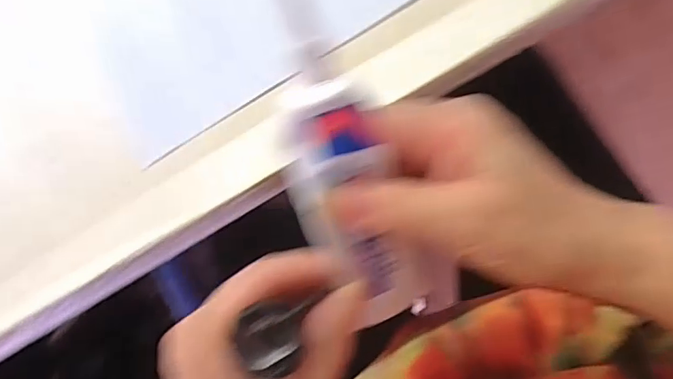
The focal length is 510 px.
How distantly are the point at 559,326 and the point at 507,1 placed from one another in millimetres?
199

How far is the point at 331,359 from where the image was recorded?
202mm

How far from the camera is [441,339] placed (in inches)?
13.24

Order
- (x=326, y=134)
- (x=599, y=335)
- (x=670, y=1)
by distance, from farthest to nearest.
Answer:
(x=670, y=1) → (x=599, y=335) → (x=326, y=134)

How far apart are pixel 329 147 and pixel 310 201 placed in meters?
0.02

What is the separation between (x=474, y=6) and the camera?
248 millimetres

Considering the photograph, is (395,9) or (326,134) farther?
(395,9)

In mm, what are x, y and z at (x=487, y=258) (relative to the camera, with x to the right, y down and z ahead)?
(56, 26, 187)

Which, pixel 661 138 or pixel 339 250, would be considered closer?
pixel 339 250

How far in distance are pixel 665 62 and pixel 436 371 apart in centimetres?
89.8

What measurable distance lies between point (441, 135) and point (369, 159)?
29mm

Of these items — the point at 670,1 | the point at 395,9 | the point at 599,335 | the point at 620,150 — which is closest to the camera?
the point at 395,9

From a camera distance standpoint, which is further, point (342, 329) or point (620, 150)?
point (620, 150)

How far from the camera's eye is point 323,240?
0.669 ft

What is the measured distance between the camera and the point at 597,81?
98.3 centimetres

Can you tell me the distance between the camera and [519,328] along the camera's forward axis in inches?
12.63

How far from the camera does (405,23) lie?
0.821 ft

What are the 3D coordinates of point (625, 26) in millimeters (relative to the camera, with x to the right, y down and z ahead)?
(550, -309, 938)

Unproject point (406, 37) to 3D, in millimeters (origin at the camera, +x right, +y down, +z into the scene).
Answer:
(35, -75, 251)

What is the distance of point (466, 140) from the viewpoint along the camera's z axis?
7.44 inches

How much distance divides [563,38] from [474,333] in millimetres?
830

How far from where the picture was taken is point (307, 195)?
0.652 ft

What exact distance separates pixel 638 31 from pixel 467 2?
34.51 inches
